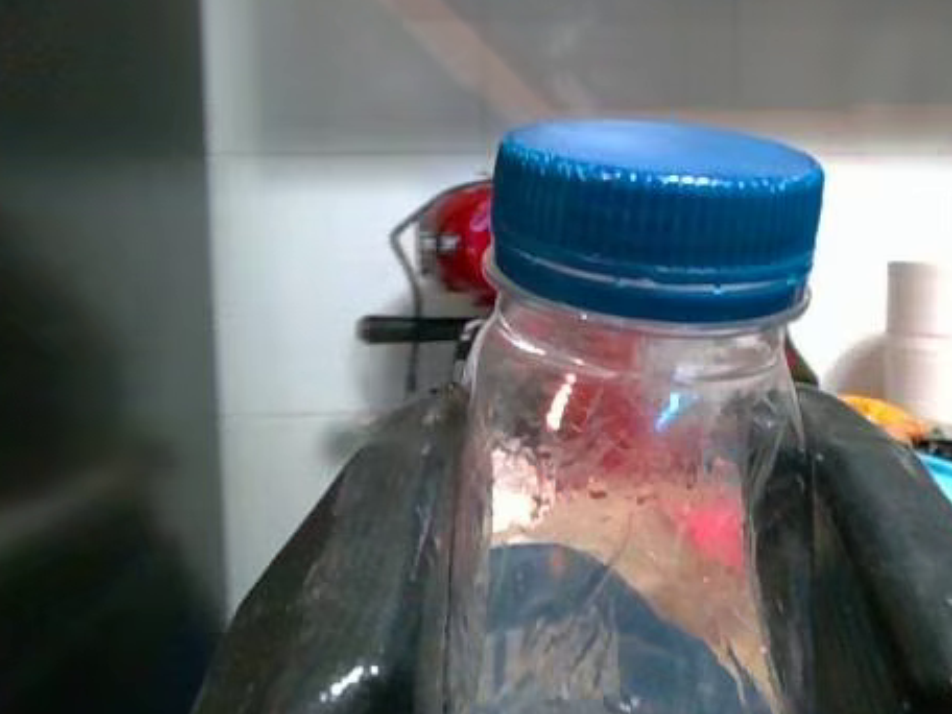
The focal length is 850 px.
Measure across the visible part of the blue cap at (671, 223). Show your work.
True size ≈ 3.0 cm
Edges: (491, 202), (815, 241)
Size in the image = sqrt((815 - 491)^2 + (241 - 202)^2) = 326 px
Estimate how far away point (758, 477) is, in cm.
8.3
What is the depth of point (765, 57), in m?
0.931
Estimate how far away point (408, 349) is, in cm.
89.4
